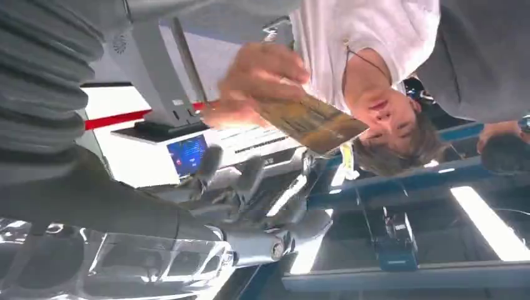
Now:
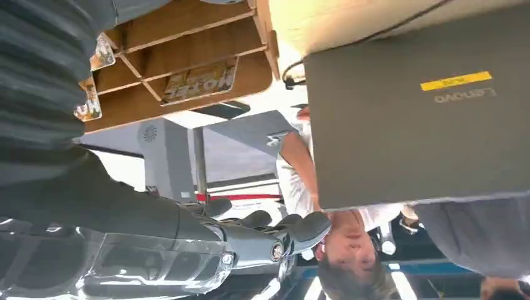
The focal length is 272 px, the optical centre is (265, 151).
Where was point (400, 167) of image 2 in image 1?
out of view
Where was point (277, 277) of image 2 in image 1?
[302, 172]
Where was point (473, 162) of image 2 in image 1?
out of view
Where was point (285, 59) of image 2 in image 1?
out of view
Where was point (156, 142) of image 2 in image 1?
[129, 52]
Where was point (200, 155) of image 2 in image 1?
[190, 63]
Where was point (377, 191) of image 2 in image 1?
out of view
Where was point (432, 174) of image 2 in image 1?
out of view
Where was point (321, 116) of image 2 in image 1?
out of view
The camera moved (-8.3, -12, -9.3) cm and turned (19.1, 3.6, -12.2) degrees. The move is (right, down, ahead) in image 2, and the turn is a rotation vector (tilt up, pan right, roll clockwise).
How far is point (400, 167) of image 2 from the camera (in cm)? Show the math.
In image 1: out of view, so can't triangulate
Depth by eye ≈ 29.1 cm
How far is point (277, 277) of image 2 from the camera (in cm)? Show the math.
In image 1: (302, 172)
Lens distortion: small
Corrected for the turn = (302, 172) rotated by (-19.1, -3.6, 12.2) degrees = (271, 275)
Parallax in x = 271 - 277 = -6 px, too small to triangulate
Depth by eye ≈ 467.6 cm
